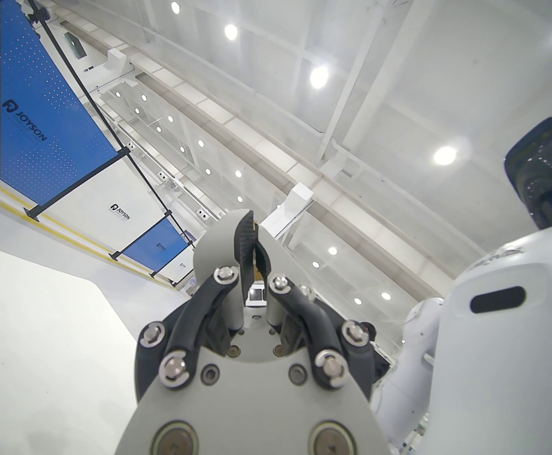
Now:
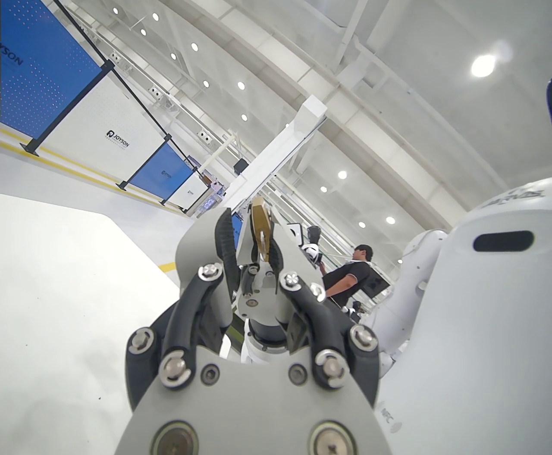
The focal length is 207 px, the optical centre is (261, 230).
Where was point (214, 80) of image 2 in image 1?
[215, 169]
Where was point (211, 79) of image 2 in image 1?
[213, 168]
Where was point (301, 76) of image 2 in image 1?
[289, 168]
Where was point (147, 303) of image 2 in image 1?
[120, 386]
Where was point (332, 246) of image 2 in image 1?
hidden
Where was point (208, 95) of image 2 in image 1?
[209, 180]
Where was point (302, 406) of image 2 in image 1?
on the gripper
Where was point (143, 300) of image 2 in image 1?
[116, 380]
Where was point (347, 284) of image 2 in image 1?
hidden
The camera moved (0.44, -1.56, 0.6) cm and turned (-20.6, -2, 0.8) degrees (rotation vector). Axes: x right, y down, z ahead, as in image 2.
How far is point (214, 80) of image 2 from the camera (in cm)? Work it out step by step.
In image 1: (215, 169)
Lens distortion: small
With the camera's turn undone = (215, 169) rotated by (20.6, 2, -0.8) degrees = (213, 76)
Shift in y = 76 - 80 = -4 px, too small to triangulate
Estimated depth: about 695.6 cm
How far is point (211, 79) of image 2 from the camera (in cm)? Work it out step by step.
In image 1: (213, 168)
Lens distortion: small
With the camera's turn undone = (213, 168) rotated by (20.6, 2, -0.8) degrees = (210, 74)
Shift in y = 74 - 79 = -5 px, too small to triangulate
Estimated depth: about 693.4 cm
